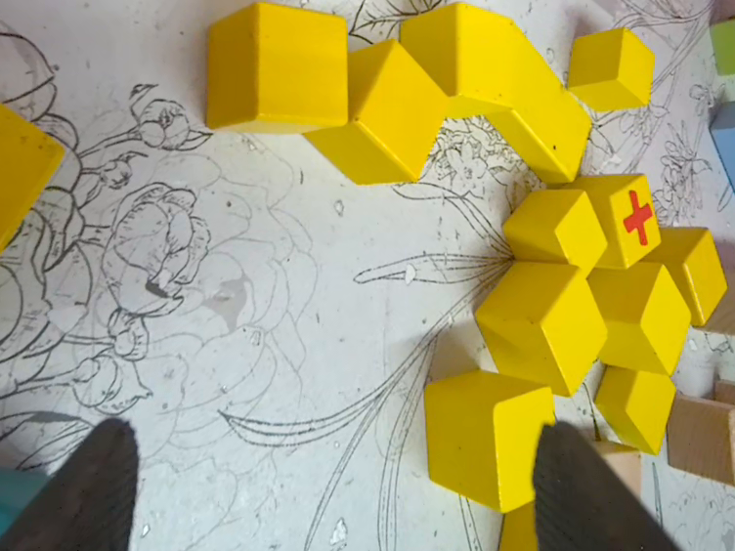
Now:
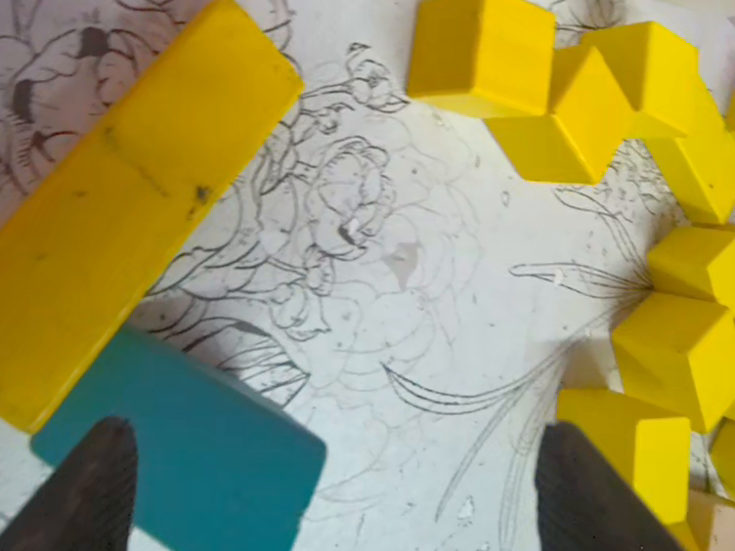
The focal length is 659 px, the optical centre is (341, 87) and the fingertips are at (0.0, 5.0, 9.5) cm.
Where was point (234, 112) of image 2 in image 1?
out of view
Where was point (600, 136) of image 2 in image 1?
[413, 131]
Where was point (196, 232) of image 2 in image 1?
out of view
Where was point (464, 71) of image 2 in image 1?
[249, 98]
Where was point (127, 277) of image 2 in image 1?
out of view
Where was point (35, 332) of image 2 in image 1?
out of view
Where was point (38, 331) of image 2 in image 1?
out of view
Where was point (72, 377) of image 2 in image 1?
out of view
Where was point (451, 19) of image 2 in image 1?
[233, 43]
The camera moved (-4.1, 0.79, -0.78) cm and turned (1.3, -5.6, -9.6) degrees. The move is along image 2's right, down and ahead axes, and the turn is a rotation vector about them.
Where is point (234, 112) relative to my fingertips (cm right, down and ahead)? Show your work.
Match in image 1: out of view, so can't triangulate
Estimated depth ~ 15.3 cm
Right of the camera = (x - centre x) * depth / focal length = (234 - 341) * 15.3 / 659 = -2.5 cm
Down from the camera = (y - centre y) * depth / focal length = (112 - 87) * 15.3 / 659 = 0.6 cm
From the fingertips = (right, down, depth) - fingertips = (-2.5, 0.6, 15.3) - (0.0, 5.0, 9.5) = (-2.5, -4.4, 5.8) cm
Is that point where the fingertips would close? no
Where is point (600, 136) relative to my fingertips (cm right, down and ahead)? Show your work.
Match in image 1: (413, 131)
Lens distortion: small
Without the rotation = (413, 131) rotated by (-1.3, 5.6, 9.6) degrees = (469, 164)
Disparity in x = 469 - 600 = -131 px
Pixels from centre = 469 - 341 = 128 px
Depth = (focal length * move right - pixels from centre * move ahead) / disparity = (659 * (-4.1) - 128 * (-0.78)) / (-131) = (-2701.9 - (-99.84)) / (-131) = -2602.06 / (-131) = 19.9 cm
Right of the camera = (x - centre x) * depth / focal length = (600 - 341) * 19.9 / 659 = 7.8 cm
Down from the camera = (y - centre y) * depth / focal length = (136 - 87) * 19.9 / 659 = 1.5 cm
From the fingertips = (right, down, depth) - fingertips = (7.8, 1.5, 19.9) - (0.0, 5.0, 9.5) = (7.8, -3.5, 10.4) cm
Is that point where the fingertips would close? no
